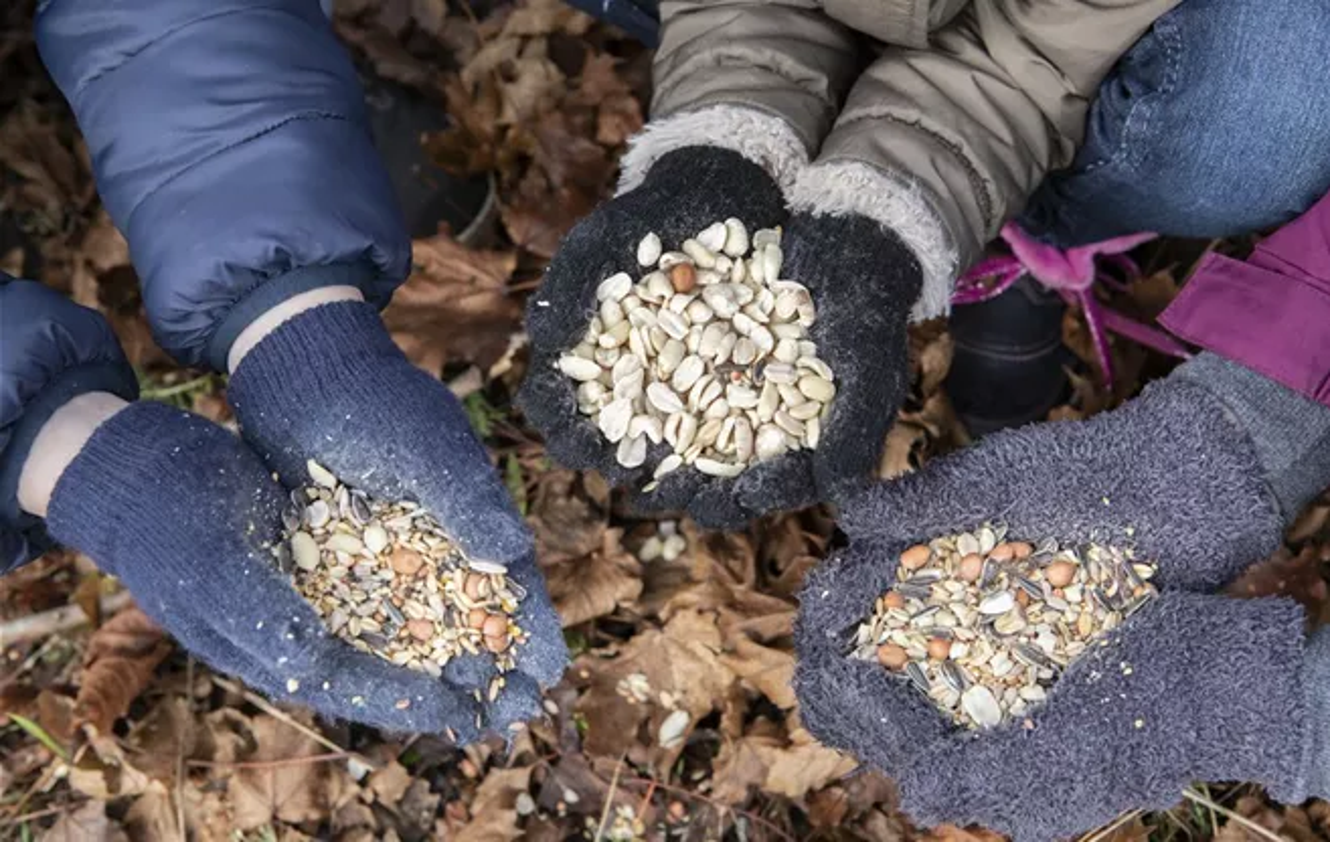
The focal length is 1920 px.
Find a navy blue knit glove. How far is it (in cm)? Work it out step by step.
Location: (225, 567)
Opposite edges: (88, 442), (472, 737)
Span in the image = sqrt((472 - 88)**2 + (737 - 442)**2) = 484 px
True span ~ 16.9 cm
Depth = focal length * true span / span in the image = 1920 * 16.9 / 484 = 67.0 cm
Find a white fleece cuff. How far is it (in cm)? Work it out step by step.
Location: (717, 134)
Opposite edges: (628, 144), (800, 140)
Span in the image = sqrt((800 - 628)**2 + (144 - 140)**2) = 172 px
True span ~ 6.5 cm
Depth = focal length * true span / span in the image = 1920 * 6.5 / 172 = 72.6 cm
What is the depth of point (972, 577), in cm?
70.6
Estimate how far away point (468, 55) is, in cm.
93.6
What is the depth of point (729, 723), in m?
0.823
